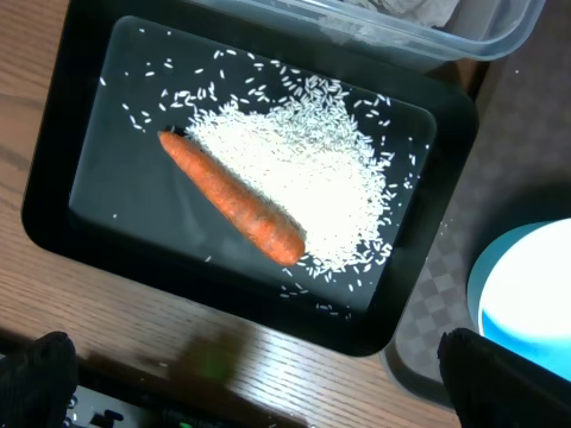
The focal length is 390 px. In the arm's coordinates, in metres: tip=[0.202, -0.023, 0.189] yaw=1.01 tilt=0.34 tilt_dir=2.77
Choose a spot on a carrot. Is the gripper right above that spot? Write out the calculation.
Carrot: at (267, 227)
Spot straight below the gripper: (270, 234)
Offset right in the image ≈ -0.003 m
Offset up in the image ≈ 0.005 m
Image right, in the arm's axes = (cos(yaw), sin(yaw)) = (cos(1.01), sin(1.01)) = (0.532, 0.847)
Image up, in the arm's axes = (-sin(yaw), cos(yaw)) = (-0.847, 0.532)
Move = offset right · image right + offset up · image up = -0.003 · (0.532, 0.847) + 0.005 · (-0.847, 0.532) = (-0.006, 0.000) m
Goal = tip + move = (0.202, -0.023) + (-0.006, 0.000) = (0.196, -0.023) m
Distance to move = √((-0.006)² + 0.000²) = 0.006 m
Lined up (within 0.02 m)? 0.006 < 0.02, so yes
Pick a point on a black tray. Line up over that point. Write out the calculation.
Black tray: at (124, 243)
Spot straight below the gripper: (270, 234)
Offset right in the image ≈ -0.116 m
Offset up in the image ≈ -0.014 m
Image right, in the arm's axes = (cos(yaw), sin(yaw)) = (cos(1.01), sin(1.01)) = (0.532, 0.847)
Image up, in the arm's axes = (-sin(yaw), cos(yaw)) = (-0.847, 0.532)
Move = offset right · image right + offset up · image up = -0.116 · (0.532, 0.847) + (-0.014) · (-0.847, 0.532) = (-0.050, -0.106) m
Goal = tip + move = (0.202, -0.023) + (-0.050, -0.106) = (0.152, -0.129) m
Distance to move = √((-0.050)² + (-0.106)²) = 0.117 m
Lined up to begin with (within 0.02 m)? 0.117 ≥ 0.02, so no
